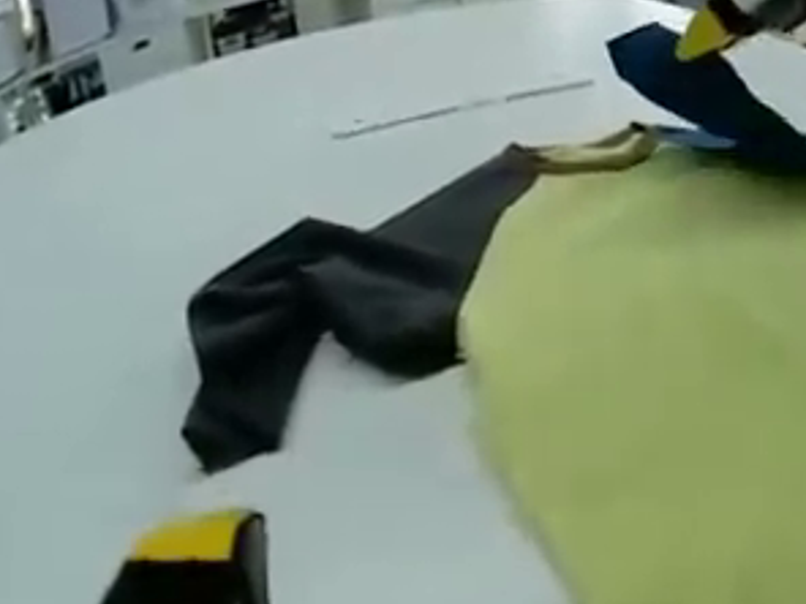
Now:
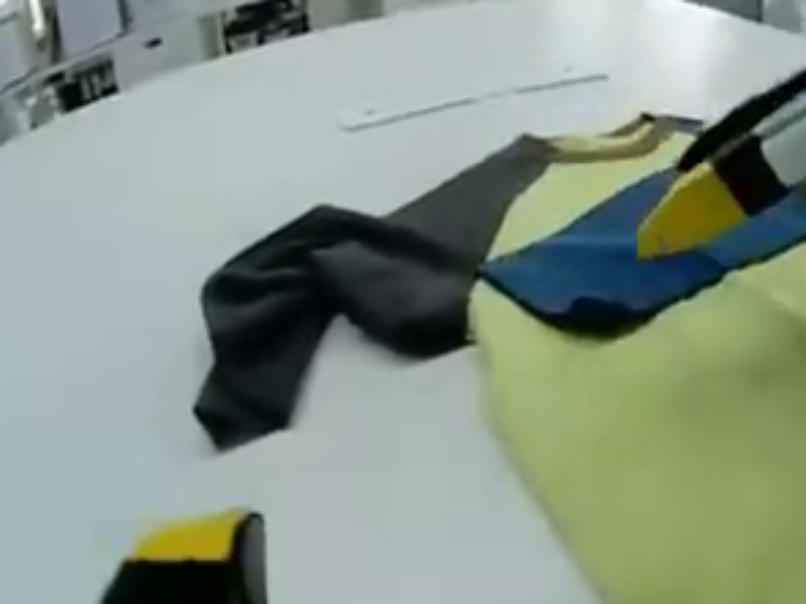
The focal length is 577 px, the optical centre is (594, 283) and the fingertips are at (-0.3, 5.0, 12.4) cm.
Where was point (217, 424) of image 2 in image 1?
[205, 447]
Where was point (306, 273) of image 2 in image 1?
[292, 289]
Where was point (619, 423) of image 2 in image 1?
[606, 441]
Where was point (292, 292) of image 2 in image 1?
[279, 309]
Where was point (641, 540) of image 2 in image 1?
[629, 558]
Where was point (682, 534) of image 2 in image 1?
[669, 553]
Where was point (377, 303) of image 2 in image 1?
[364, 320]
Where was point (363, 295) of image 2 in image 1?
[351, 312]
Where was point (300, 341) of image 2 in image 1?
[288, 360]
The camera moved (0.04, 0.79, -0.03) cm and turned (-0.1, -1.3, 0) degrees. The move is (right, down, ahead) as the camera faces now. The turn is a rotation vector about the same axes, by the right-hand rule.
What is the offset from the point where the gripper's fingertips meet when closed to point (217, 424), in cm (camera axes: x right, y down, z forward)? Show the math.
In image 1: (205, 447)
Lens distortion: too large to triangulate
Depth ≈ 21.3 cm
Right of the camera ≈ -16.9 cm
Down from the camera ≈ 6.4 cm
From the fingertips = (right, down, depth) − fingertips = (-16.9, 6.4, 21.3) − (-0.3, 5.0, 12.4) = (-16.6, 1.4, 8.9) cm
Between the fingers? no
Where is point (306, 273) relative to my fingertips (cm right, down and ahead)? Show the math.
In image 1: (292, 289)
Lens distortion: too large to triangulate
Depth ≈ 27.6 cm
Right of the camera ≈ -15.1 cm
Down from the camera ≈ -0.5 cm
From the fingertips = (right, down, depth) − fingertips = (-15.1, -0.5, 27.6) − (-0.3, 5.0, 12.4) = (-14.8, -5.5, 15.2) cm
Between the fingers? no
